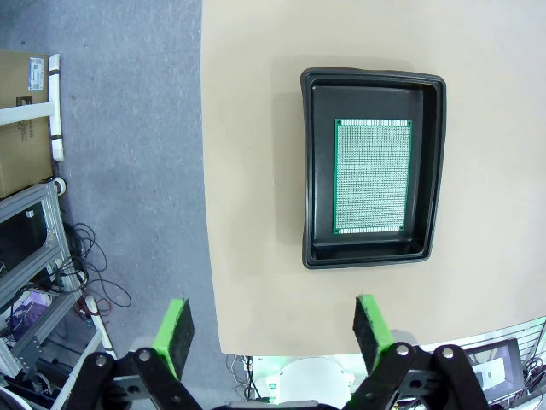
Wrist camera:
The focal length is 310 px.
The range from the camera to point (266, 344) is 379 mm.
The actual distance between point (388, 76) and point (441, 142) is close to 82 mm.
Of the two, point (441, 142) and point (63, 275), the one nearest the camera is point (441, 142).
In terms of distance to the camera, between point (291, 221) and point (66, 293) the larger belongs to point (66, 293).
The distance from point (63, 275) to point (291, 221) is 1348 mm.
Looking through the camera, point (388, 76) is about 237 mm away.
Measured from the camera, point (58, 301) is 1133 mm away.
